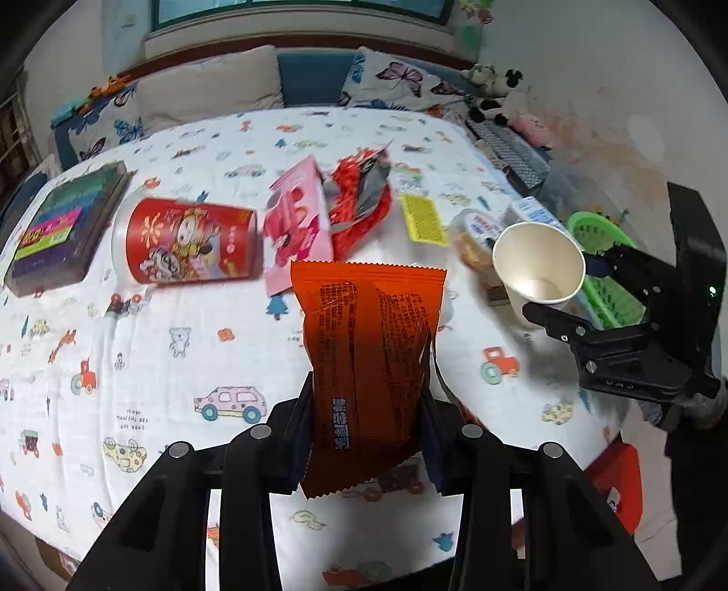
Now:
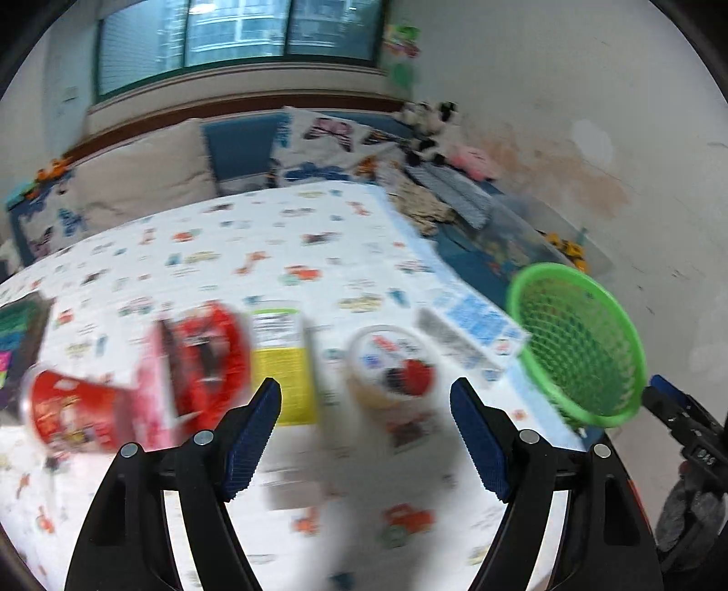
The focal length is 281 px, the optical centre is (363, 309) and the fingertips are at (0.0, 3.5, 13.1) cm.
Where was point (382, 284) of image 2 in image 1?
[471, 191]
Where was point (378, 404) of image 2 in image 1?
[481, 261]
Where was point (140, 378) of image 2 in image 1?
[285, 198]
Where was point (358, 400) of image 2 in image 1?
[462, 260]
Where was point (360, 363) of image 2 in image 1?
[469, 228]
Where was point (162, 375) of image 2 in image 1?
[318, 192]
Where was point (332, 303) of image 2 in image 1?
[434, 194]
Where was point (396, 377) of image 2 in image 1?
[493, 245]
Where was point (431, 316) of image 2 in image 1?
[515, 214]
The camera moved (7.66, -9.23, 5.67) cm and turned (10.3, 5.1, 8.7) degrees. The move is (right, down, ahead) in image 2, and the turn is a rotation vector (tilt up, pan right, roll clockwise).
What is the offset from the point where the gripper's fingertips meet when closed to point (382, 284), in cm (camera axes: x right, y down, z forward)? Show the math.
Same point in image 1: (471, 191)
Lens distortion: too large to triangulate
Depth by eye ≈ 34.1 cm
Right of the camera = (x - centre x) · depth / focal length = (382 - 363) · 34.1 / 281 = 2.3 cm
Down from the camera = (y - centre y) · depth / focal length = (284 - 309) · 34.1 / 281 = -3.0 cm
From the fingertips = (right, down, depth) - fingertips = (2.3, -3.0, 34.1) - (0.0, 3.5, 13.1) = (2.3, -6.5, 21.0) cm
Between the fingers? no
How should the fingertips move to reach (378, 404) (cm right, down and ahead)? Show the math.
Same point in image 1: (481, 261)
Lens distortion: too large to triangulate
Depth by eye ≈ 21.3 cm
Right of the camera ≈ 1.2 cm
Down from the camera ≈ 7.5 cm
From the fingertips = (right, down, depth) - fingertips = (1.2, 7.5, 21.3) - (0.0, 3.5, 13.1) = (1.2, 4.0, 8.2) cm
Between the fingers? no
